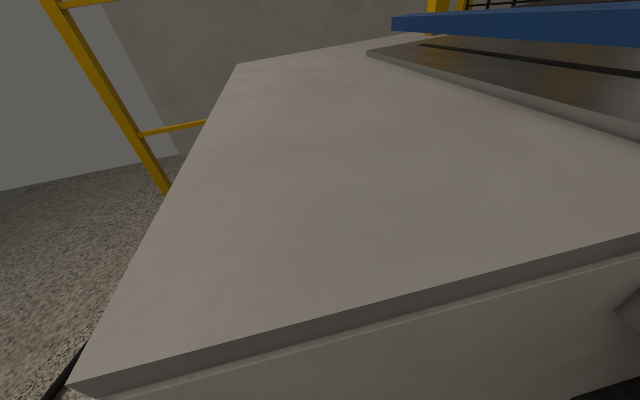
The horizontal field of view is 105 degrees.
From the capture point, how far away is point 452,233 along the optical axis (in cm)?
21.8

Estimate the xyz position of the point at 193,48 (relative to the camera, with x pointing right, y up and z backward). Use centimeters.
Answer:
(-172.6, 206.8, -338.1)

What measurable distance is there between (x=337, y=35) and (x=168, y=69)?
8.031ft

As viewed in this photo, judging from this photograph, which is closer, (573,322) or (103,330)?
(103,330)

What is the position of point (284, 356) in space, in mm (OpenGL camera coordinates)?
(-27, -118, -187)

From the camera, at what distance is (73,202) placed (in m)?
3.474

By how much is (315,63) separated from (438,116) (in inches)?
30.67

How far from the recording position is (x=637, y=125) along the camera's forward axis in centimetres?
28.4

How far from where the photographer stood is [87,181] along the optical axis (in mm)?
3969

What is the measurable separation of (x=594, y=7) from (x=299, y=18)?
383.9cm

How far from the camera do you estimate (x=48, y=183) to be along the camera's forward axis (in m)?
4.115

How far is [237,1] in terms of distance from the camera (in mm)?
3191

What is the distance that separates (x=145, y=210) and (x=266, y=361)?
140.42 inches

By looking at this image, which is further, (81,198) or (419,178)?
(81,198)

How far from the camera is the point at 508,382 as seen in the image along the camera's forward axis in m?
0.382

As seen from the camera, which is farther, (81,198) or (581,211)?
(81,198)

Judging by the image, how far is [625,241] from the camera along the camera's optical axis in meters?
0.198

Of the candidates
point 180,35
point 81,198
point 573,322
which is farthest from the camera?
point 81,198

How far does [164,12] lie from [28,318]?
3.524 meters

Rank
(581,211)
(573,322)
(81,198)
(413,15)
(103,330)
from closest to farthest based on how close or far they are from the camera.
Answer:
(103,330) → (581,211) → (573,322) → (413,15) → (81,198)

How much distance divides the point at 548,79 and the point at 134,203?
13.043ft

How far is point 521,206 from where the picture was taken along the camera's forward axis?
0.762 ft

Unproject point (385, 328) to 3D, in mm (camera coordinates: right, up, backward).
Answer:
(51, -100, -193)
